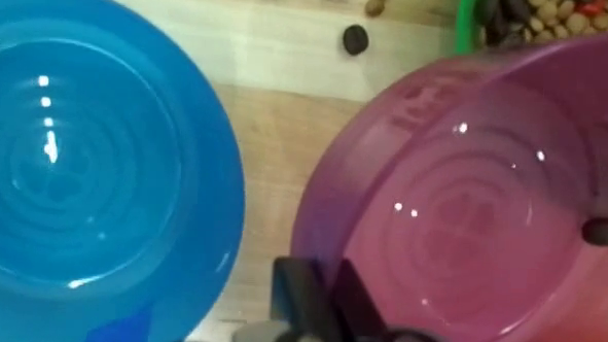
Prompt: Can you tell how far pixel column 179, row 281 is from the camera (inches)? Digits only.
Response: 9.9

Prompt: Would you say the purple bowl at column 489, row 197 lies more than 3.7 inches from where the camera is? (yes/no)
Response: Yes

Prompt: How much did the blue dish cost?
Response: Can't tell from the photo.

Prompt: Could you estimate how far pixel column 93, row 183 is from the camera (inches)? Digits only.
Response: 9.7

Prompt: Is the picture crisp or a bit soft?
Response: A bit soft and blurry.

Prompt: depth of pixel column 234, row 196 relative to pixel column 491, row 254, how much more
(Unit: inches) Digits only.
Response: 1.4

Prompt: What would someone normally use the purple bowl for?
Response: It's normally used for holding or serving food.

